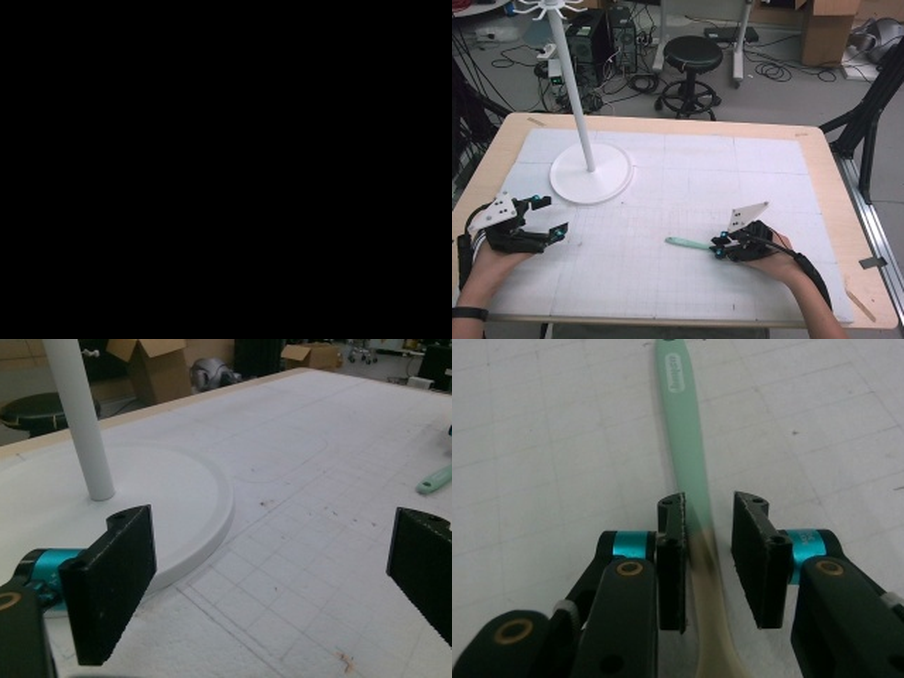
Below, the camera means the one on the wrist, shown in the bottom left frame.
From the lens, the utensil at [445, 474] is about 0.285 m away.
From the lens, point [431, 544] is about 0.077 m away.
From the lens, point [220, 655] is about 0.153 m away.
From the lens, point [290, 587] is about 0.187 m away.
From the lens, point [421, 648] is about 0.152 m away.
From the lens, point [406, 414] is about 0.445 m away.
